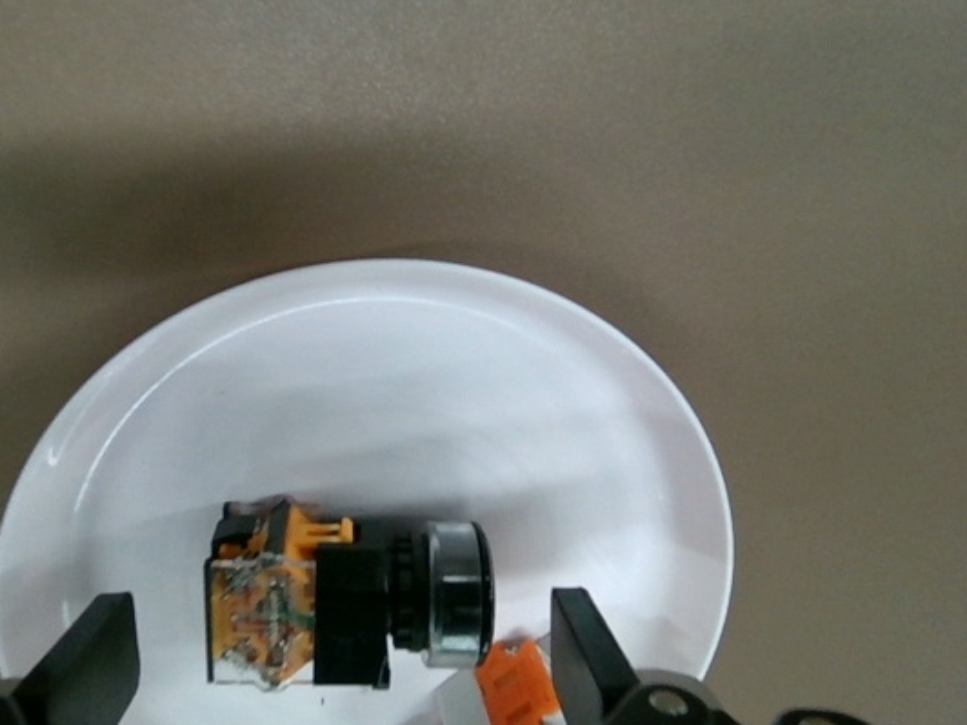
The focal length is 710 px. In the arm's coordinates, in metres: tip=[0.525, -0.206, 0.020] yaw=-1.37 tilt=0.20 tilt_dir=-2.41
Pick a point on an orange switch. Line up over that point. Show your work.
Orange switch: at (349, 609)
Where the gripper would land: (342, 597)
Error right in the image: about 0.001 m
Error up in the image: about -0.003 m
Image right, in the arm's axes = (cos(yaw), sin(yaw)) = (cos(-1.37), sin(-1.37)) = (0.199, -0.980)
Image up, in the arm's axes = (-sin(yaw), cos(yaw)) = (0.980, 0.199)
Move = error right * image right + error up * image up = 0.001 * (0.199, -0.980) + (-0.003) * (0.980, 0.199) = (-0.003, -0.002) m
Target = tip + move = (0.525, -0.206) + (-0.003, -0.002) = (0.522, -0.208) m
Length of the move = sqrt((-0.003)^2 + (-0.002)^2) = 0.004 m
Lined up already (within 0.02 m)? 0.004 < 0.02, so yes
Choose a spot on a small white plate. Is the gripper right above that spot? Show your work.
Small white plate: at (349, 364)
Where the gripper would land: (342, 597)
Error right in the image: about 0.004 m
Error up in the image: about 0.050 m
Image right, in the arm's axes = (cos(yaw), sin(yaw)) = (cos(-1.37), sin(-1.37)) = (0.199, -0.980)
Image up, in the arm's axes = (-sin(yaw), cos(yaw)) = (0.980, 0.199)
Move = error right * image right + error up * image up = 0.004 * (0.199, -0.980) + 0.050 * (0.980, 0.199) = (0.050, 0.006) m
Target = tip + move = (0.525, -0.206) + (0.050, 0.006) = (0.575, -0.200) m
Length of the move = sqrt(0.050^2 + 0.006^2) = 0.050 m
Lined up (within 0.02 m)? 0.050 >= 0.02, so no
